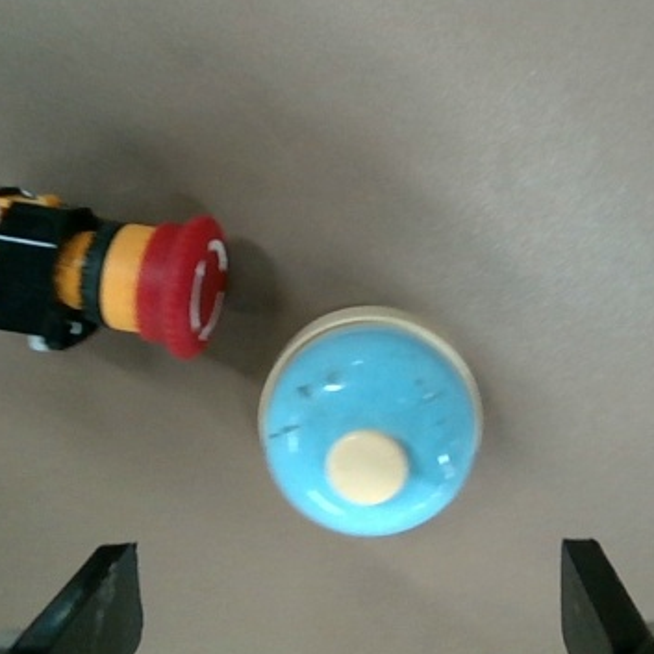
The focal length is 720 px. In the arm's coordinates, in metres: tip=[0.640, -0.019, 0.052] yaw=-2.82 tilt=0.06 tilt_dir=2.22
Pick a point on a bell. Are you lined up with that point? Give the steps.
Bell: pixel (371, 445)
Where the gripper would land: (353, 505)
Gap right in the picture ≈ 0.005 m
Gap up in the picture ≈ 0.018 m
Picture right, in the arm's axes = (cos(yaw), sin(yaw)) = (cos(-2.82), sin(-2.82)) = (-0.949, -0.316)
Picture up, in the arm's axes = (-sin(yaw), cos(yaw)) = (0.316, -0.949)
Move = gap right × picture right + gap up × picture up = 0.005 × (-0.949, -0.316) + 0.018 × (0.316, -0.949) = (0.001, -0.019) m
Target = tip + move = (0.640, -0.019) + (0.001, -0.019) = (0.641, -0.038) m
Distance to move = √(0.001² + (-0.019)²) = 0.019 m
Lined up (within 0.02 m)? 0.019 < 0.02, so yes
